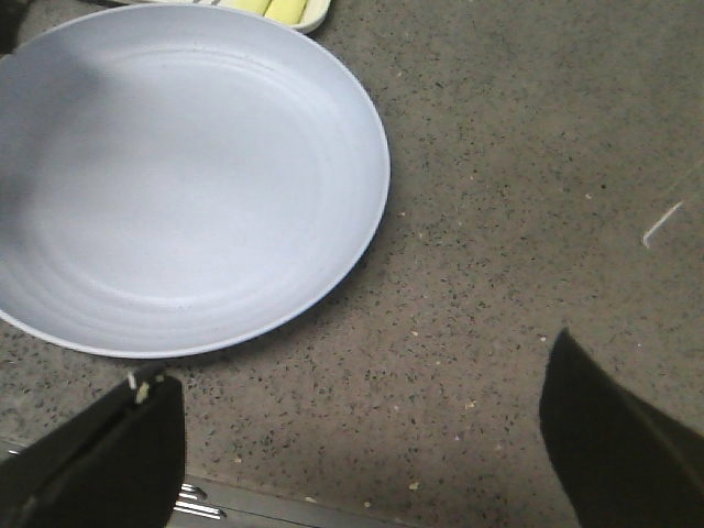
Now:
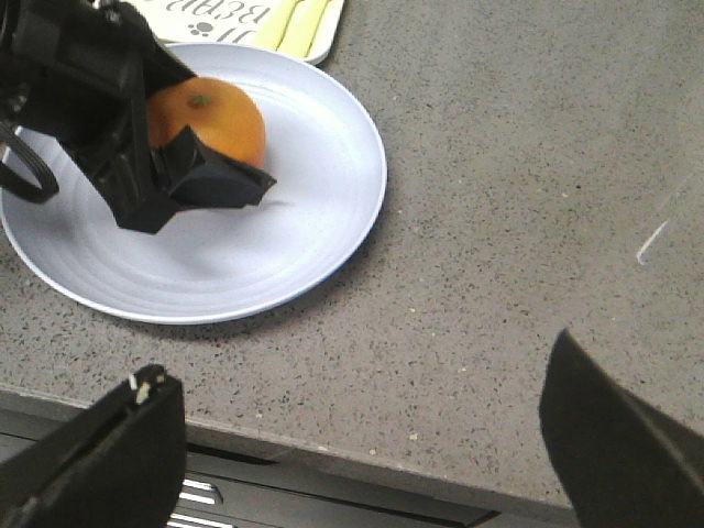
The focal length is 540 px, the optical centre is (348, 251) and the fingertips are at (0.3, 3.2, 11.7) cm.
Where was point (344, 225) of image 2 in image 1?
[339, 231]
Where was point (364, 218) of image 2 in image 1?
[363, 226]
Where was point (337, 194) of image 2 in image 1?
[331, 192]
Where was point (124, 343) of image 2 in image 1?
[83, 372]
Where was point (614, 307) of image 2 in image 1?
[639, 331]
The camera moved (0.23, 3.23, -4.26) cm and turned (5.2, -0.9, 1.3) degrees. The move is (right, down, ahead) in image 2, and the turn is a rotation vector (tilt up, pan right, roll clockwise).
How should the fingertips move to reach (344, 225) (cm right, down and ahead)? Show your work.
Same point in image 1: (339, 231)
Lens distortion: small
Corrected for the turn = (339, 231) rotated by (-5.2, 0.9, -1.3) degrees = (348, 280)
Shift in y = 280 - 225 = 55 px
Pixels from centre = 280 - 251 = 29 px
Depth = (focal length * move down - pixels from centre * move ahead) / shift = (540 * 3.23 - 29 * (-4.26)) / 55 = (1744.2 - (-123.54)) / 55 = 1867.74 / 55 = 34.0 cm
Right of the camera = (x - centre x) * depth / focal length = (344 - 348) * 34.0 / 540 = -0.3 cm
Down from the camera = (y - centre y) * depth / focal length = (225 - 251) * 34.0 / 540 = -1.6 cm
From the fingertips = (right, down, depth) - fingertips = (-0.3, -1.6, 34.0) - (0.3, 3.2, 11.7) = (-0.6, -4.8, 22.3) cm
Between the fingers? no
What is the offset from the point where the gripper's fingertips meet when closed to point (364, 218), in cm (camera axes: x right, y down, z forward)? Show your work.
Same point in image 1: (363, 226)
Lens distortion: small
Corrected for the turn = (363, 226) rotated by (-5.2, 0.9, -1.3) degrees = (371, 275)
Shift in y = 275 - 218 = 57 px
Pixels from centre = 275 - 251 = 24 px
Depth = (focal length * move down - pixels from centre * move ahead) / shift = (540 * 3.23 - 24 * (-4.26)) / 57 = (1744.2 - (-102.24)) / 57 = 1846.44 / 57 = 32.4 cm
Right of the camera = (x - centre x) * depth / focal length = (364 - 348) * 32.4 / 540 = 1.0 cm
Down from the camera = (y - centre y) * depth / focal length = (218 - 251) * 32.4 / 540 = -2.0 cm
From the fingertips = (right, down, depth) - fingertips = (1.0, -2.0, 32.4) - (0.3, 3.2, 11.7) = (0.7, -5.2, 20.7) cm
Between the fingers? no
